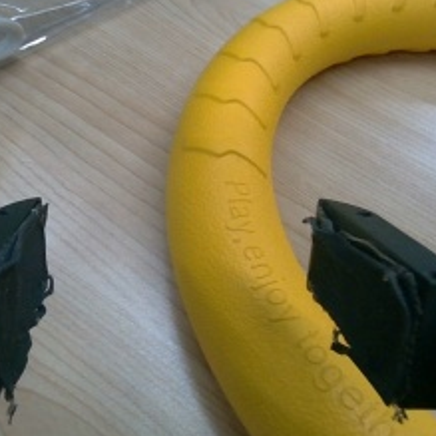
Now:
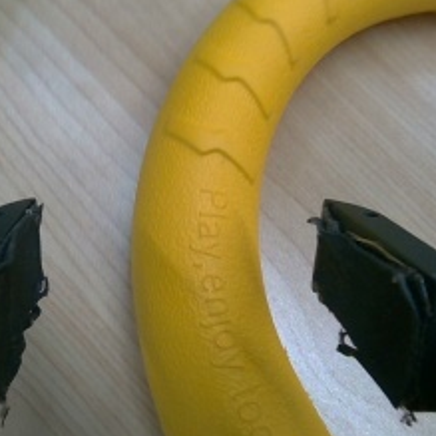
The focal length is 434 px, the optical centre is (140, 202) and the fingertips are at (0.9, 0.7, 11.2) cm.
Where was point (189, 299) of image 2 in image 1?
[236, 268]
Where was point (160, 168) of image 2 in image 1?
[184, 174]
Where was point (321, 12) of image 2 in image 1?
[288, 52]
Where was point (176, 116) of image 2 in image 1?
[190, 135]
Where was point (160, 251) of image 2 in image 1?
[196, 236]
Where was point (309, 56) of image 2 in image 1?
[287, 84]
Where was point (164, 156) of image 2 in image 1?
[186, 165]
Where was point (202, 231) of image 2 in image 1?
[233, 213]
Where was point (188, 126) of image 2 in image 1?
[202, 139]
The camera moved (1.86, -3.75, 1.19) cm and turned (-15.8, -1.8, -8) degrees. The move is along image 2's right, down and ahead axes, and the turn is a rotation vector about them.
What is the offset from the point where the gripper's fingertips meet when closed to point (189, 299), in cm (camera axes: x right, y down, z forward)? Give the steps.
In image 1: (236, 268)
Lens distortion: small
Corrected for the turn = (236, 268) rotated by (15.8, 1.8, 8) degrees = (248, 162)
Disparity in y = 162 - 299 = -137 px
Pixels from centre = 162 - 202 = -40 px
Depth = (focal length * move down - pixels from centre * move ahead) / disparity = (434 * (-3.75) - (-40) * 1.19) / (-137) = (-1627.5 - (-47.6)) / (-137) = -1579.9 / (-137) = 11.5 cm
Right of the camera = (x - centre x) * depth / focal length = (189 - 140) * 11.5 / 434 = 1.3 cm
Down from the camera = (y - centre y) * depth / focal length = (299 - 202) * 11.5 / 434 = 2.6 cm
Offset = (right, down, depth) - fingertips = (1.3, 2.6, 11.5) - (0.9, 0.7, 11.2) = (0.4, 1.9, 0.3) cm
Between the fingers? no
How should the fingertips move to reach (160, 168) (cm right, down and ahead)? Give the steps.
In image 1: (184, 174)
Lens distortion: small
Corrected for the turn = (184, 174) rotated by (15.8, 1.8, 8) degrees = (213, 56)
Disparity in y = 56 - 168 = -112 px
Pixels from centre = 56 - 202 = -146 px
Depth = (focal length * move down - pixels from centre * move ahead) / disparity = (434 * (-3.75) - (-146) * 1.19) / (-112) = (-1627.5 - (-173.74)) / (-112) = -1453.76 / (-112) = 13.0 cm
Right of the camera = (x - centre x) * depth / focal length = (160 - 140) * 13.0 / 434 = 0.6 cm
Down from the camera = (y - centre y) * depth / focal length = (168 - 202) * 13.0 / 434 = -1.0 cm
Offset = (right, down, depth) - fingertips = (0.6, -1.0, 13.0) - (0.9, 0.7, 11.2) = (-0.3, -1.7, 1.8) cm
Between the fingers? no
